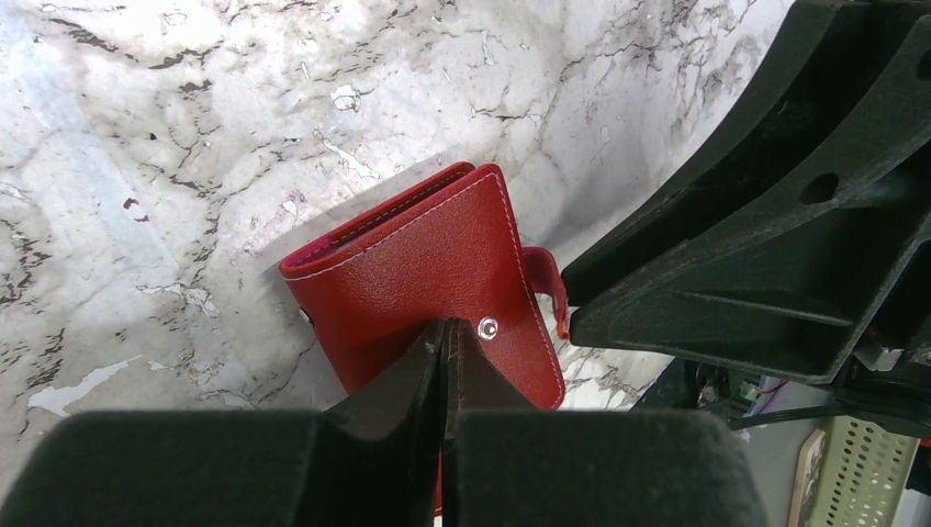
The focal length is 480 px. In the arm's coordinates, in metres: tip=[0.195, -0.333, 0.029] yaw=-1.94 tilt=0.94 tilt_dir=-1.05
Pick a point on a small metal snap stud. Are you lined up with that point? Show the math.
Small metal snap stud: pixel (490, 324)
Spot straight below the gripper: (411, 314)
Error right in the picture: about 0.020 m
Error up in the picture: about -0.003 m
Picture right, in the arm's axes = (cos(yaw), sin(yaw)) = (cos(-1.94), sin(-1.94)) = (-0.361, -0.933)
Picture up, in the arm's axes = (-sin(yaw), cos(yaw)) = (0.933, -0.361)
Move = error right * picture right + error up * picture up = 0.020 * (-0.361, -0.933) + (-0.003) * (0.933, -0.361) = (-0.010, -0.018) m
New position = tip + move = (0.195, -0.333) + (-0.010, -0.018) = (0.185, -0.351) m
Length of the move = sqrt((-0.010)^2 + (-0.018)^2) = 0.021 m
Lined up (within 0.02 m)? 0.021 >= 0.02, so no
